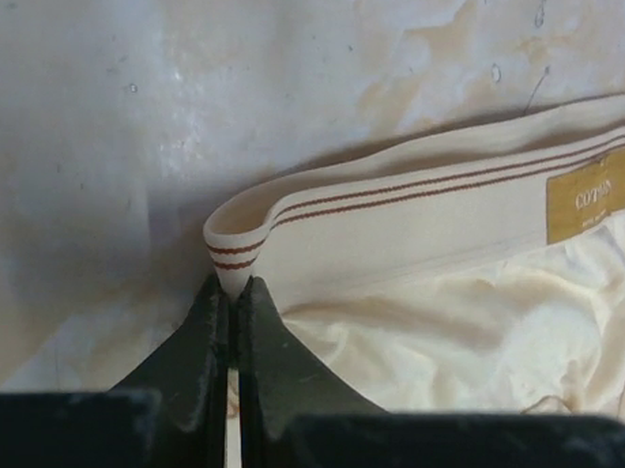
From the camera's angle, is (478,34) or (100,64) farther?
(478,34)

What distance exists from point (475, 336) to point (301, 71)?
112mm

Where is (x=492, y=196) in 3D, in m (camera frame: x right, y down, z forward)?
(0.055, -0.012, 0.192)

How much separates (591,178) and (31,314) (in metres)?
0.190

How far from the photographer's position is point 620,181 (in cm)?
23.4

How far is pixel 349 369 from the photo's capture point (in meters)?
0.181

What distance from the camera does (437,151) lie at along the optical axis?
0.180 m

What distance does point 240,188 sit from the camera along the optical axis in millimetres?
146

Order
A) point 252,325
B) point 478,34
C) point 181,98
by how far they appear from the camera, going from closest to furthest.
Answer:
1. point 252,325
2. point 181,98
3. point 478,34

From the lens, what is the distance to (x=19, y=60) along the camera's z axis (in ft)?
0.351

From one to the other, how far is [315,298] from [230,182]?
4.3 cm

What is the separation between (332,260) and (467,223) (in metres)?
0.050

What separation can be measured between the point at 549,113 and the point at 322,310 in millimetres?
106

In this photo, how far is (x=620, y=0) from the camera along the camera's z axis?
0.704 ft

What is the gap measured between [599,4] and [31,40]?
0.186 metres

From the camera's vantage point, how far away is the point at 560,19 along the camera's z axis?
0.653 feet

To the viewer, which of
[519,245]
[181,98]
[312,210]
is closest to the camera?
[181,98]

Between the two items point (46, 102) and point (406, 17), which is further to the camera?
point (406, 17)

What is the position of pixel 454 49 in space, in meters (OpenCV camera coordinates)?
(0.040, -0.053, 0.175)

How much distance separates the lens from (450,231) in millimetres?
185

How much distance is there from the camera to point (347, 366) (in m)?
0.180

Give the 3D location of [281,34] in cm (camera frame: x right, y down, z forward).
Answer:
(-0.8, -4.8, 14.0)

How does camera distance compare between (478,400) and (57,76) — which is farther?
(478,400)
